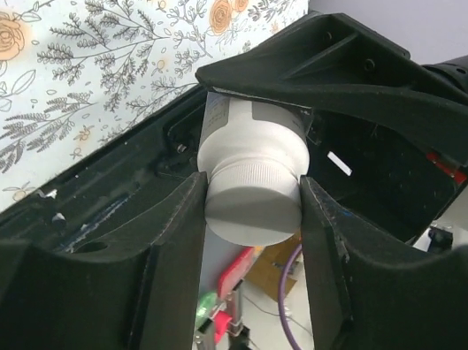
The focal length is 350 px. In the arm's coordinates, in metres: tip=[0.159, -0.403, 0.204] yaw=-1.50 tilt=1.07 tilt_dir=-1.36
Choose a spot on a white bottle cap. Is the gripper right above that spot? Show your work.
White bottle cap: at (252, 208)
Spot straight below the gripper: (3, 73)
Gap right in the image ≈ -0.017 m (measured parallel to the ground, though from here the point appears right of the landing spot)
Gap up in the image ≈ 0.009 m (measured parallel to the ground, though from here the point appears below the landing spot)
Image right, in the arm's axes = (cos(yaw), sin(yaw)) = (cos(-1.50), sin(-1.50)) = (0.071, -0.997)
Image up, in the arm's axes = (-sin(yaw), cos(yaw)) = (0.997, 0.071)
Move = gap right × image right + gap up × image up = -0.017 × (0.071, -0.997) + 0.009 × (0.997, 0.071) = (0.008, 0.018) m
Target = tip + move = (0.159, -0.403) + (0.008, 0.018) = (0.167, -0.385) m
Distance to move = √(0.008² + 0.018²) = 0.01970 m
Lined up (within 0.02 m)? 0.01970 < 0.02, so yes
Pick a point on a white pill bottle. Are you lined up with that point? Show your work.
White pill bottle: at (252, 155)
Spot straight below the gripper: (3, 73)
Gap right in the image ≈ -0.004 m
Gap up in the image ≈ 0.019 m (measured parallel to the ground, though from here the point appears below the landing spot)
Image right, in the arm's axes = (cos(yaw), sin(yaw)) = (cos(-1.50), sin(-1.50)) = (0.071, -0.997)
Image up, in the arm's axes = (-sin(yaw), cos(yaw)) = (0.997, 0.071)
Move = gap right × image right + gap up × image up = -0.004 × (0.071, -0.997) + 0.019 × (0.997, 0.071) = (0.019, 0.005) m
Target = tip + move = (0.159, -0.403) + (0.019, 0.005) = (0.178, -0.398) m
Distance to move = √(0.019² + 0.005²) = 0.01965 m
Lined up (within 0.02 m)? 0.01965 < 0.02, so yes
